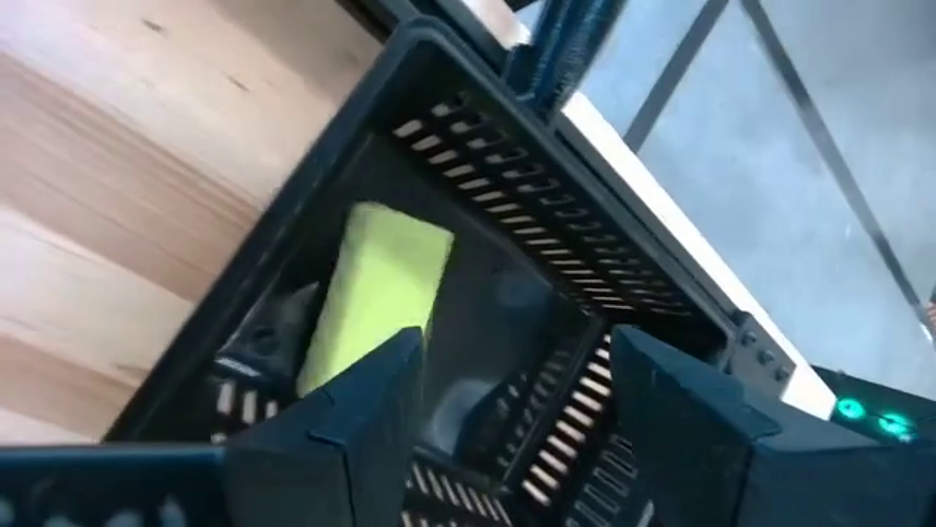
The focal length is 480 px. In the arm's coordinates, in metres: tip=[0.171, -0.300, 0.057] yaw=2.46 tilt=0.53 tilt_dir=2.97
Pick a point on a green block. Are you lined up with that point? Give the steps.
Green block: at (378, 294)
Where the gripper would land: (439, 306)
Gap right in the picture ≈ -0.020 m
Gap up in the picture ≈ 0.006 m
Picture right, in the arm's axes = (cos(yaw), sin(yaw)) = (cos(2.46), sin(2.46)) = (-0.777, 0.630)
Picture up, in the arm's axes = (-sin(yaw), cos(yaw)) = (-0.630, -0.777)
Move = gap right × picture right + gap up × picture up = -0.020 × (-0.777, 0.630) + 0.006 × (-0.630, -0.777) = (0.012, -0.017) m
New position = tip + move = (0.171, -0.300) + (0.012, -0.017) = (0.183, -0.317) m
Distance to move = √(0.012² + (-0.017)²) = 0.021 m
Lined up (within 0.02 m)? 0.021 ≥ 0.02, so no
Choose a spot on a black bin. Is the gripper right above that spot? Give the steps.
Black bin: at (497, 192)
Where the gripper would land: (439, 306)
Gap right in the picture ≈ 0.019 m
Gap up in the picture ≈ 0.036 m
Picture right, in the arm's axes = (cos(yaw), sin(yaw)) = (cos(2.46), sin(2.46)) = (-0.777, 0.630)
Picture up, in the arm's axes = (-sin(yaw), cos(yaw)) = (-0.630, -0.777)
Move = gap right × picture right + gap up × picture up = 0.019 × (-0.777, 0.630) + 0.036 × (-0.630, -0.777) = (-0.037, -0.016) m
New position = tip + move = (0.171, -0.300) + (-0.037, -0.016) = (0.134, -0.316) m
Distance to move = √((-0.037)² + (-0.016)²) = 0.040 m
Lined up (within 0.02 m)? 0.040 ≥ 0.02, so no
